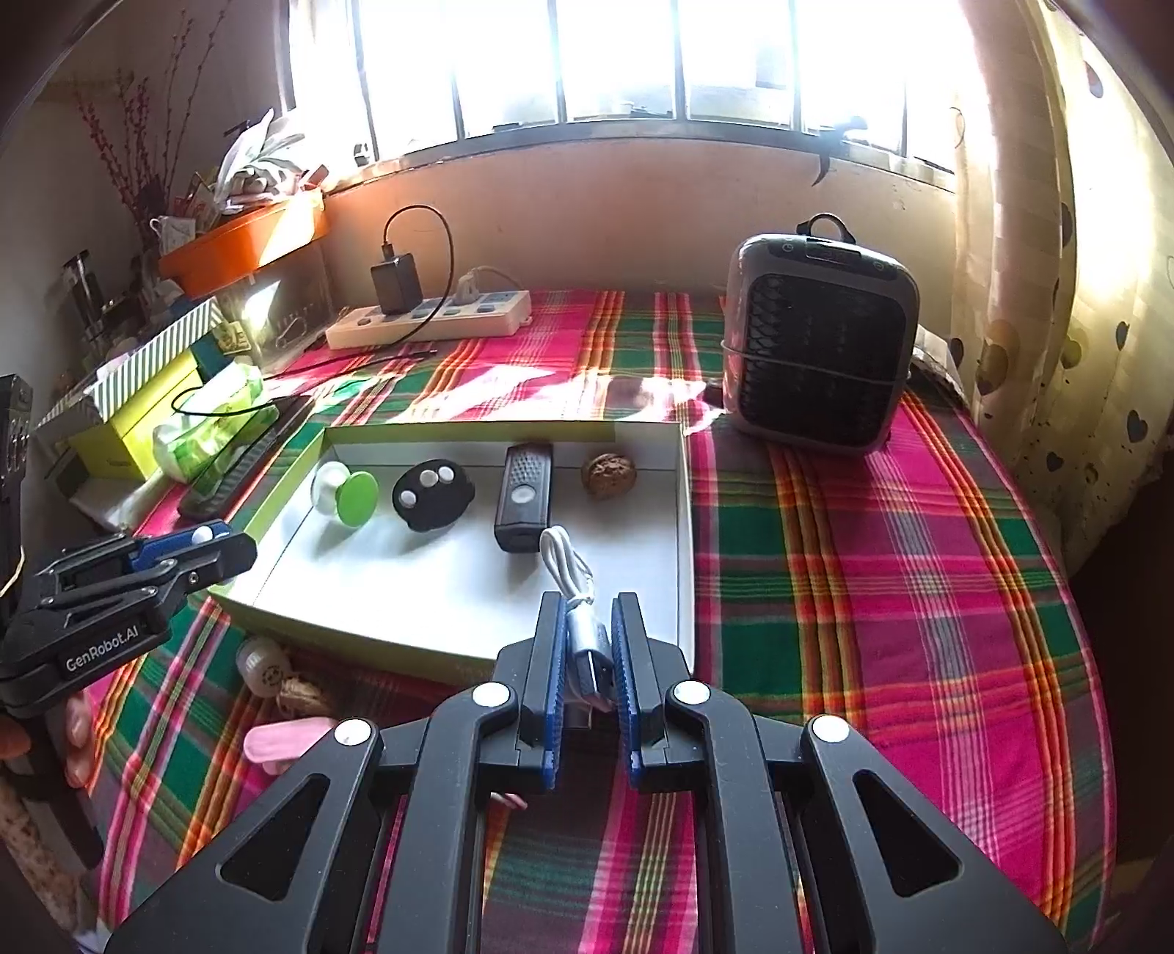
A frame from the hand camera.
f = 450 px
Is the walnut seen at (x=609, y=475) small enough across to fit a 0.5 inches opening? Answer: Nope.
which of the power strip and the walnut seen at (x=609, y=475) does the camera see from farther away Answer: The power strip.
